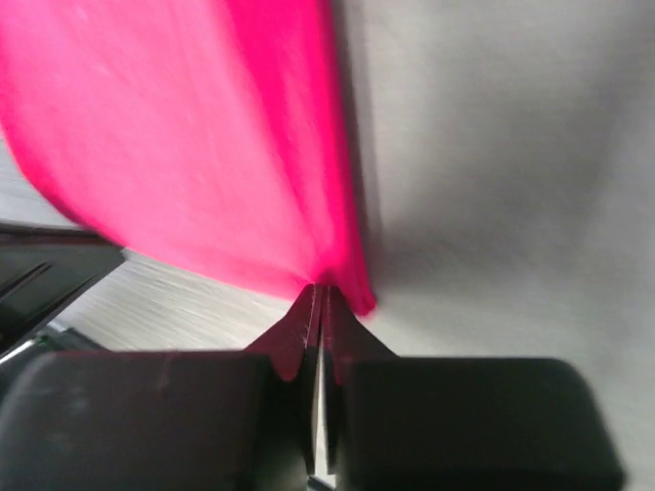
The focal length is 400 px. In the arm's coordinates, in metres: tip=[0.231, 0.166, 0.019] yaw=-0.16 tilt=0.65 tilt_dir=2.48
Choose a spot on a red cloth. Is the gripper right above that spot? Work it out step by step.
Red cloth: pixel (178, 125)
Spot straight below the gripper: (329, 285)
Gap right in the picture ~ -0.068 m
Gap up in the picture ~ 0.051 m
Picture right, in the arm's axes = (cos(yaw), sin(yaw)) = (cos(-0.16), sin(-0.16)) = (0.987, -0.159)
Picture up, in the arm's axes = (-sin(yaw), cos(yaw)) = (0.159, 0.987)
Move = gap right * picture right + gap up * picture up = -0.068 * (0.987, -0.159) + 0.051 * (0.159, 0.987) = (-0.059, 0.061) m
Goal = tip + move = (0.231, 0.166) + (-0.059, 0.061) = (0.172, 0.227) m
Length of the move = sqrt((-0.059)**2 + 0.061**2) = 0.085 m
Lined up (within 0.02 m)? 0.085 >= 0.02, so no
